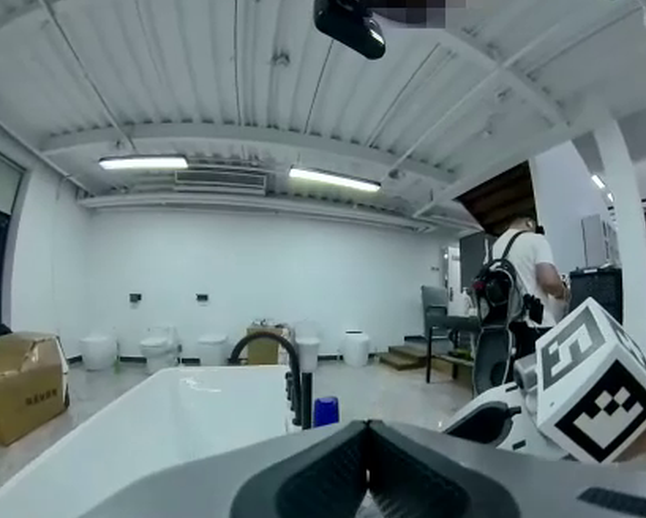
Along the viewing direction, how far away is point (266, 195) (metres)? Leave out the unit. 4.074
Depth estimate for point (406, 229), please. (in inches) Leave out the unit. 184.6
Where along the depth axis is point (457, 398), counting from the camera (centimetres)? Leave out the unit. 192.9
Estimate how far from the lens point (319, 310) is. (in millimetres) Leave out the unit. 4016
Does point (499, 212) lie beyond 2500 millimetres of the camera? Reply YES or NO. YES
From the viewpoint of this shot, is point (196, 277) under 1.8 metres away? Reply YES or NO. NO
